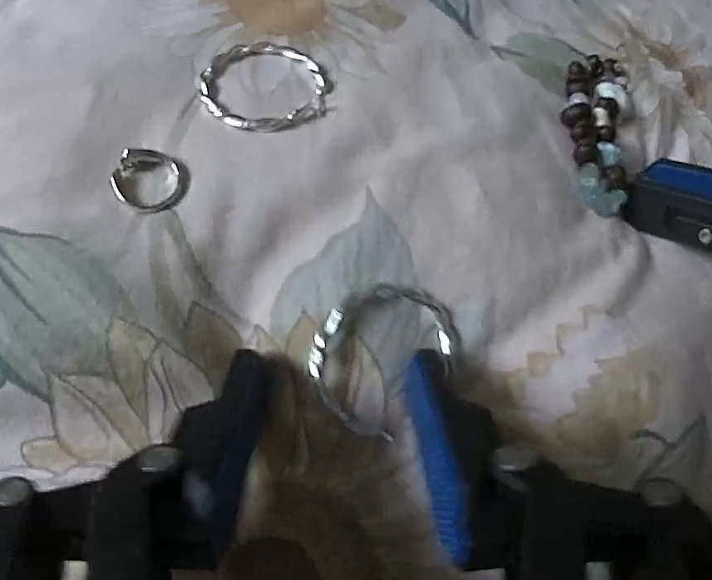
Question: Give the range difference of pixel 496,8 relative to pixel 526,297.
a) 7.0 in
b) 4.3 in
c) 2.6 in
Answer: c

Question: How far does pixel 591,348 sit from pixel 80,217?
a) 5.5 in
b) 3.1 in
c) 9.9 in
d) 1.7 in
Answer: a

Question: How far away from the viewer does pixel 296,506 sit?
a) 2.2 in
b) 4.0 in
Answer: b

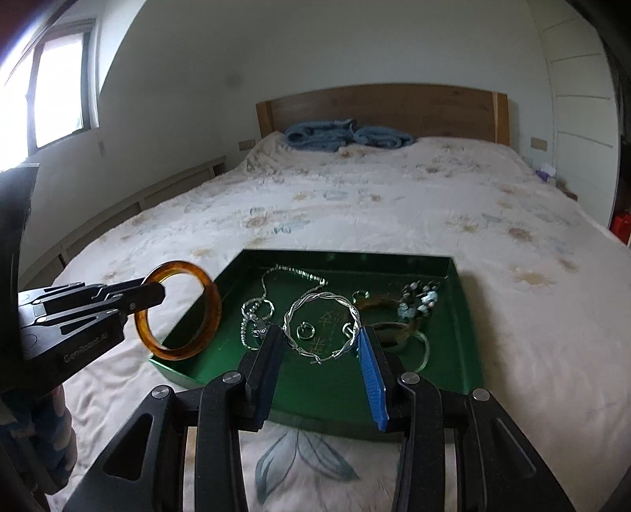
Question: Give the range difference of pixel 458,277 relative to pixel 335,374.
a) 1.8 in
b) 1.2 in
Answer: a

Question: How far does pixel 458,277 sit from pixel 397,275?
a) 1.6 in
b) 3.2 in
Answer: b

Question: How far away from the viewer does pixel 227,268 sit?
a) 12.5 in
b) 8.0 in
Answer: a

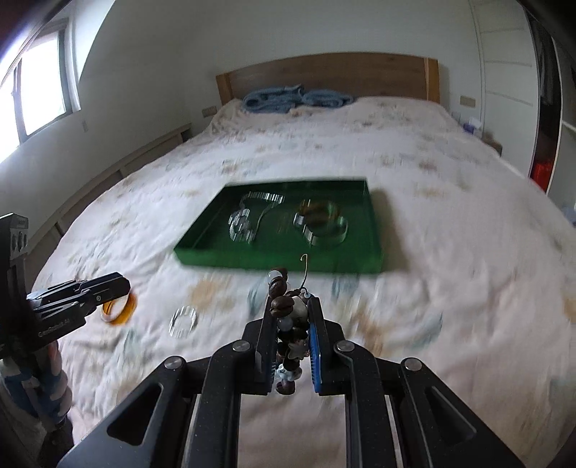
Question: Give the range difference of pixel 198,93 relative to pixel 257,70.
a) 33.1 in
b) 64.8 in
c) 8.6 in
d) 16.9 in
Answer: c

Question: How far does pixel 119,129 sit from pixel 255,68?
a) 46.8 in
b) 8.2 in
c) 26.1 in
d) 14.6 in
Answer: a

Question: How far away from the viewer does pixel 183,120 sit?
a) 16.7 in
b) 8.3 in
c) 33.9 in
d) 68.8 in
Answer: d

